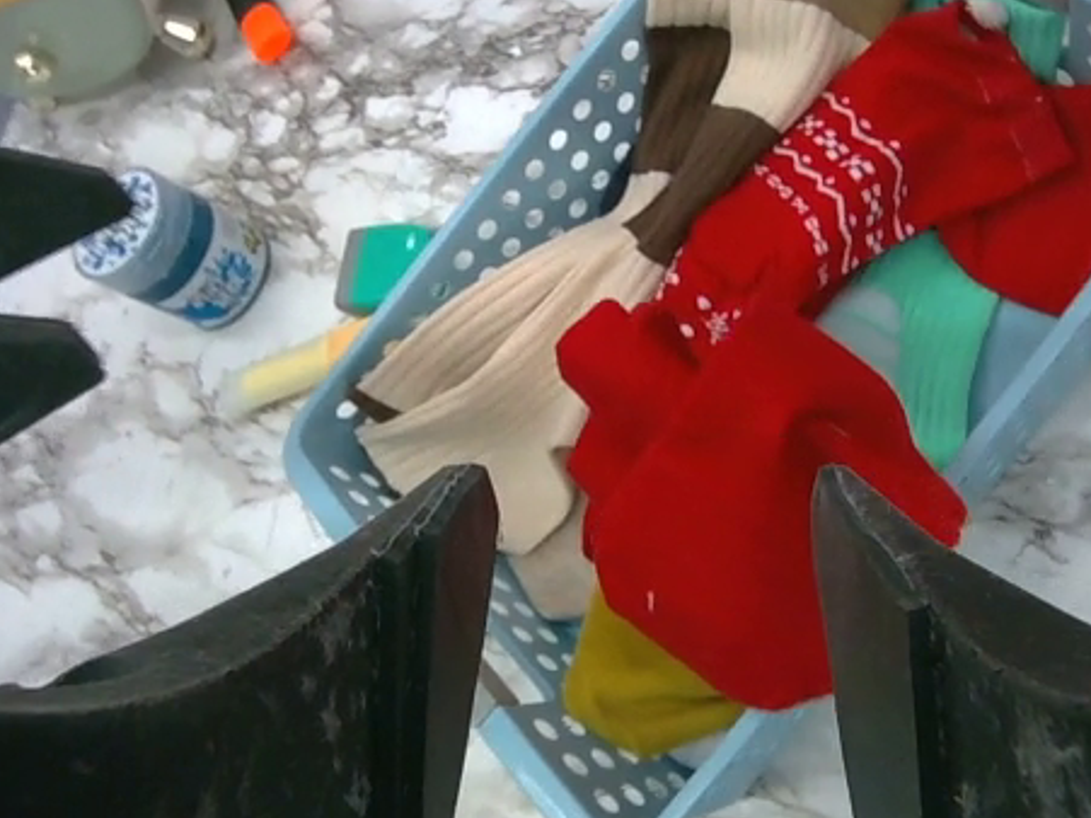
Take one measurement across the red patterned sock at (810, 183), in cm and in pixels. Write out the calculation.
Real size ≈ 13.2 cm
Edges: (681, 252), (1027, 69)
Apparent size = √((1027 - 681)² + (252 - 69)²) = 391 px
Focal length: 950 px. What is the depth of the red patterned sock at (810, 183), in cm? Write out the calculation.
Depth = focal length × real size / apparent size = 950 × 13.2 / 391 = 32.1 cm
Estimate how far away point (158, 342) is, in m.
0.543
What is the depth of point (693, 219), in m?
0.345
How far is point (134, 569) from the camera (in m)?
0.494
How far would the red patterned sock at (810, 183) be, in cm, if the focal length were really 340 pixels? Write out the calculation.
Depth = focal length × real size / apparent size = 340 × 13.2 / 391 = 11.5 cm
